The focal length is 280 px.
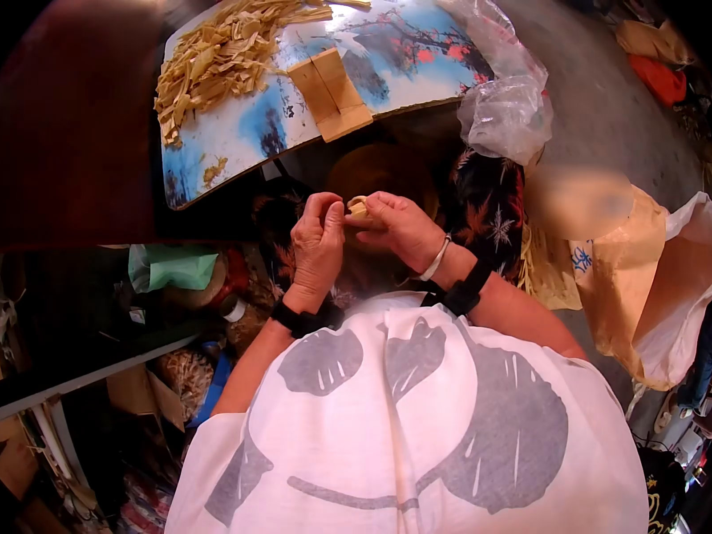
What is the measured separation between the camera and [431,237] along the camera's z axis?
306 mm

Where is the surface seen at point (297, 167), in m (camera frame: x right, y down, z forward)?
(-0.183, -0.315, 0.815)

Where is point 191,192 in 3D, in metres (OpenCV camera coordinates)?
(-0.277, -0.132, 0.394)

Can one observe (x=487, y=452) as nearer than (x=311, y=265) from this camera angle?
Yes

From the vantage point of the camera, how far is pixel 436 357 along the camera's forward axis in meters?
0.208

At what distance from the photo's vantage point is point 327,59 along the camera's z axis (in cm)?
29.0

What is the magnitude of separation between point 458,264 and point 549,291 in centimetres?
55.0

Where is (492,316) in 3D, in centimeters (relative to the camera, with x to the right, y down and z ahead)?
(16.1, 5.6, 29.0)

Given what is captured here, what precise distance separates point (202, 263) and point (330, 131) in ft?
1.817

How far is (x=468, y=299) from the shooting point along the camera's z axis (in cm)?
29.7

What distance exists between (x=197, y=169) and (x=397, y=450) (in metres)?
0.479

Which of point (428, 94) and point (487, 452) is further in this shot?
point (428, 94)

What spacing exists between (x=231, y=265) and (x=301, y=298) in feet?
2.040

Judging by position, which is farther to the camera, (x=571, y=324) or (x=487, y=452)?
(x=571, y=324)

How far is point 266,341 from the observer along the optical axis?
313 millimetres

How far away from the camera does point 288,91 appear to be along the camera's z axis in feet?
1.194

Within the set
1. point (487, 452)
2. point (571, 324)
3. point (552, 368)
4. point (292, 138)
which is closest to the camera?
point (487, 452)

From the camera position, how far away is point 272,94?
1.199 feet

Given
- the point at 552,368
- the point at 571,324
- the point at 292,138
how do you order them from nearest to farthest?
the point at 552,368
the point at 292,138
the point at 571,324

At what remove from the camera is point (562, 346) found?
0.803 ft

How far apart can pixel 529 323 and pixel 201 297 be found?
0.862m

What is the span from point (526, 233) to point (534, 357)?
1.866 ft

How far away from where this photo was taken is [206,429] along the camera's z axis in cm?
21.7
